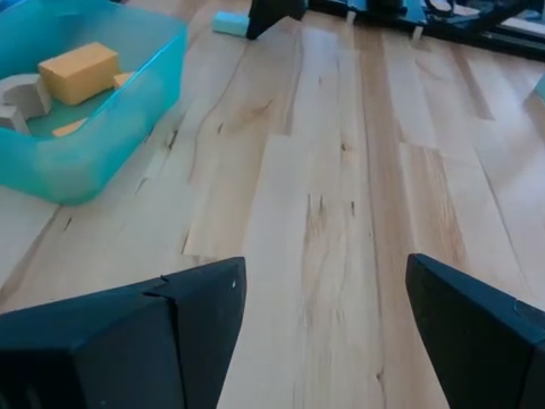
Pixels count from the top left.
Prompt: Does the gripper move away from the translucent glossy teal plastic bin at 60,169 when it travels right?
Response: Yes

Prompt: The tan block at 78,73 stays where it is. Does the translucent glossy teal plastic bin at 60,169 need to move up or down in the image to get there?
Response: up

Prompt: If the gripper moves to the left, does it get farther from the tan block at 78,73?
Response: No

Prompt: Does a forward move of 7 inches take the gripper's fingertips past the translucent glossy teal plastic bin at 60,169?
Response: Yes

